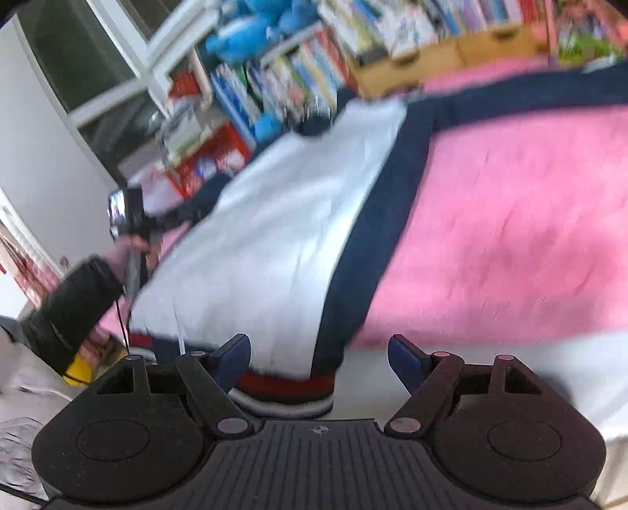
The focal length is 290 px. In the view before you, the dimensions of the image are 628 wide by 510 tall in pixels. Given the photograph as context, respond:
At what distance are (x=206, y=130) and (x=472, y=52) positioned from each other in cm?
67.9

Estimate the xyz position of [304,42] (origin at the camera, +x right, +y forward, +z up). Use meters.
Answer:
(-0.039, 0.568, 0.561)

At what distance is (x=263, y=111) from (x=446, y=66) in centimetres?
47.9

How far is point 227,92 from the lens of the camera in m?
0.675

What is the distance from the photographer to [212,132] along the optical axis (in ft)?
2.235

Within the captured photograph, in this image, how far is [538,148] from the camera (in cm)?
18.0

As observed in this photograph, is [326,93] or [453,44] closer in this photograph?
[453,44]

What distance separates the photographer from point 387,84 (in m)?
0.561

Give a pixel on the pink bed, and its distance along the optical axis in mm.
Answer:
(509,220), 152 mm

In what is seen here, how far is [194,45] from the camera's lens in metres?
0.744

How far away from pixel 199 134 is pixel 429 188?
0.713 meters

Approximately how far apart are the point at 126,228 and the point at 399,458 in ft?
1.622

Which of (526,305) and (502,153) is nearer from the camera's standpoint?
(526,305)

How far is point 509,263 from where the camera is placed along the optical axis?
0.136m

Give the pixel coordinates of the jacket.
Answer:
[274,235]

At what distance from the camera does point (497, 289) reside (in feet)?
0.445

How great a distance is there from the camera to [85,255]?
2.231 feet

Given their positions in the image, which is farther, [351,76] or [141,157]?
[141,157]

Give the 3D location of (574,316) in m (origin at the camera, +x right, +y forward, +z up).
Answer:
(0.130, 0.109, -0.023)
